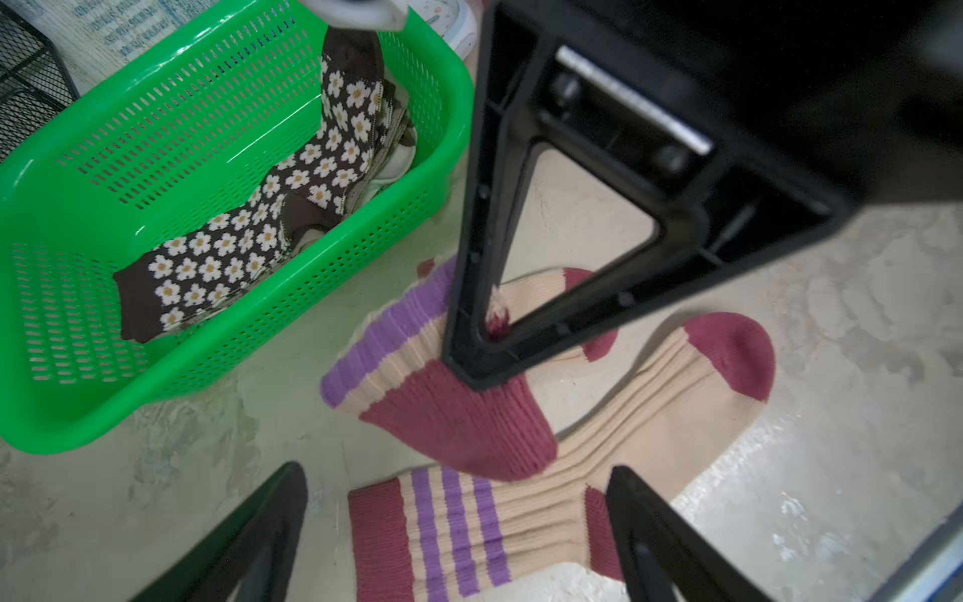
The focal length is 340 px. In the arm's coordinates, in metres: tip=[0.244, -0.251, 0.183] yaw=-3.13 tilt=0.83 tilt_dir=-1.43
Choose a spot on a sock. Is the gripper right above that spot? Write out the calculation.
Sock: pixel (449, 534)
Where the gripper would land: (498, 447)
Gap right in the image ≈ -0.037 m
Gap up in the image ≈ -0.053 m
Image right, in the arm's axes = (cos(yaw), sin(yaw)) = (cos(-3.13), sin(-3.13)) = (-1.000, -0.012)
Image up, in the arm's axes = (-sin(yaw), cos(yaw)) = (0.012, -1.000)
Move = gap right * image right + gap up * image up = -0.037 * (-1.000, -0.012) + (-0.053) * (0.012, -1.000) = (0.036, 0.053) m
New position = tip + move = (0.244, -0.251) + (0.036, 0.053) = (0.280, -0.198) m
Distance to move = sqrt(0.036^2 + 0.053^2) = 0.064 m
Lined up (within 0.02 m)? 0.064 >= 0.02, so no
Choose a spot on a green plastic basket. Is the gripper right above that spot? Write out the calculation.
Green plastic basket: pixel (162, 149)
Where the gripper would land: (498, 447)
Gap right in the image ≈ -0.308 m
Gap up in the image ≈ 0.248 m
Image right, in the arm's axes = (cos(yaw), sin(yaw)) = (cos(-3.13), sin(-3.13)) = (-1.000, -0.012)
Image up, in the arm's axes = (-sin(yaw), cos(yaw)) = (0.012, -1.000)
Move = gap right * image right + gap up * image up = -0.308 * (-1.000, -0.012) + 0.248 * (0.012, -1.000) = (0.311, -0.244) m
New position = tip + move = (0.244, -0.251) + (0.311, -0.244) = (0.555, -0.495) m
Distance to move = sqrt(0.311^2 + (-0.244)^2) = 0.395 m
Lined up (within 0.02 m)? 0.395 >= 0.02, so no
